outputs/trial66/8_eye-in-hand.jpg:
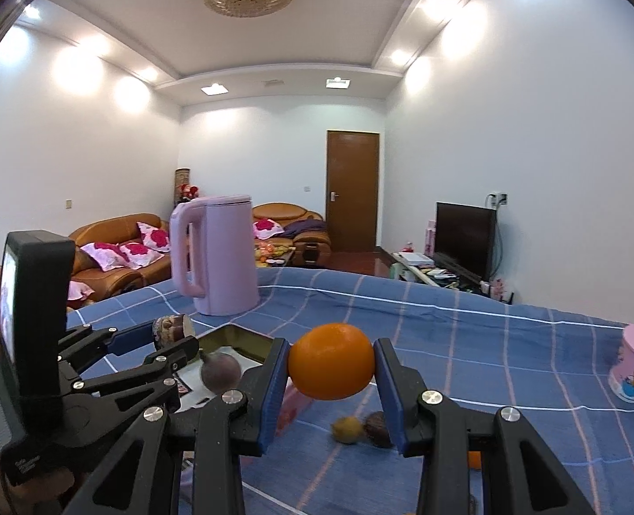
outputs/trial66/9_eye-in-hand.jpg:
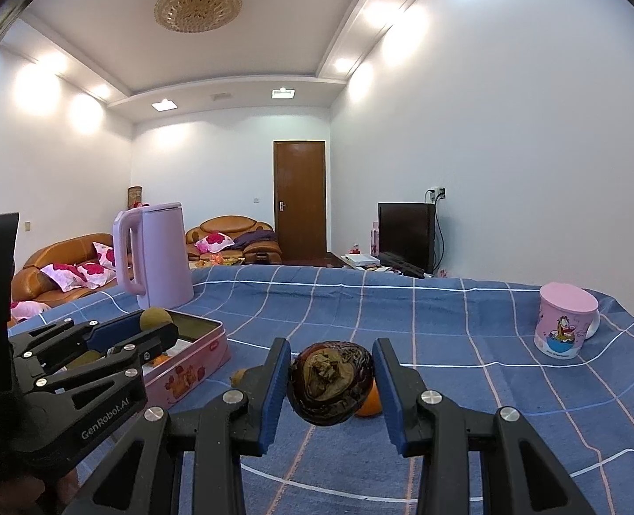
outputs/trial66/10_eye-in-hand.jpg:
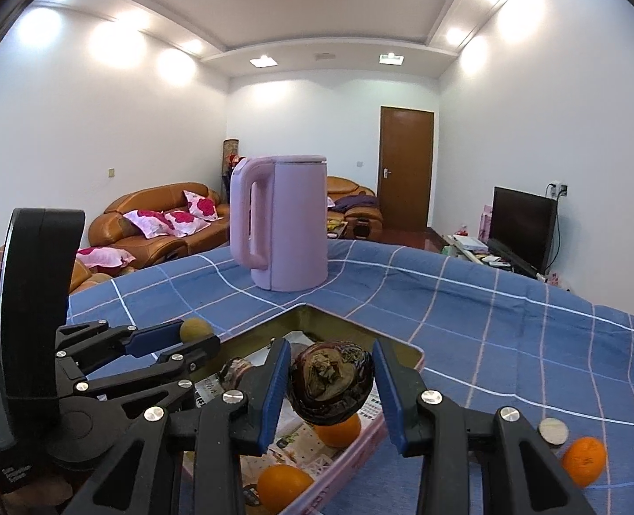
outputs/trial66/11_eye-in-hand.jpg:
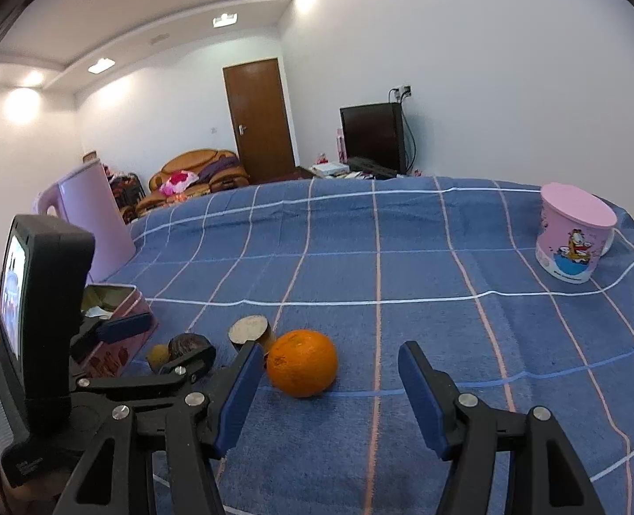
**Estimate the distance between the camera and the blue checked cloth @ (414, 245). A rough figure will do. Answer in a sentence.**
The camera is separated from the blue checked cloth @ (414, 245) by 0.3 meters.

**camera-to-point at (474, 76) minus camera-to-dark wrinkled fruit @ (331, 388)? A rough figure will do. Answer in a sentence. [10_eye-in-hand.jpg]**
Measured from the camera, the point at (474, 76) sits behind the dark wrinkled fruit @ (331, 388) by 2.0 meters.

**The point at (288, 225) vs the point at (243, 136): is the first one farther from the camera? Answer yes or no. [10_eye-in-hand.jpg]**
no

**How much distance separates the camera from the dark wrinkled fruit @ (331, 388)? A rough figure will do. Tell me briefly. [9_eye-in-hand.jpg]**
The dark wrinkled fruit @ (331, 388) sits 0.1 meters from the camera.

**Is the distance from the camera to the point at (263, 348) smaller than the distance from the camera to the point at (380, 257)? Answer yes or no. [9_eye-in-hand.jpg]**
yes

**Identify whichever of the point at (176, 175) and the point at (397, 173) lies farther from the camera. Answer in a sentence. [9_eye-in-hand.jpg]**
Of the point at (176, 175) and the point at (397, 173), the one with the larger depth is the point at (176, 175).

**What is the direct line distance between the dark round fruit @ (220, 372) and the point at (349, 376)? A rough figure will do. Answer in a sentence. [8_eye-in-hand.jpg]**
distance from the dark round fruit @ (220, 372) to the point at (349, 376) is roughly 0.2 meters

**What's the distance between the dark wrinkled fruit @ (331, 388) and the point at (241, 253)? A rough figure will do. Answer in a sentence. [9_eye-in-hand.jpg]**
The dark wrinkled fruit @ (331, 388) and the point at (241, 253) sit about 3.3 meters from each other.

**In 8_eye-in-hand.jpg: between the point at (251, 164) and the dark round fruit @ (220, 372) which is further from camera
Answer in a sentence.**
Ranking the point at (251, 164) and the dark round fruit @ (220, 372) by depth, the farther comes out as the point at (251, 164).

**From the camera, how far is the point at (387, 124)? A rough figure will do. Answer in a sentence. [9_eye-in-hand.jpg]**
Looking through the camera, the point at (387, 124) is about 2.2 meters away.

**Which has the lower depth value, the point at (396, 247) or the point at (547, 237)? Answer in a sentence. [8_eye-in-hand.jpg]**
Weighing the point at (396, 247) against the point at (547, 237) for camera distance, the nearer is the point at (547, 237).

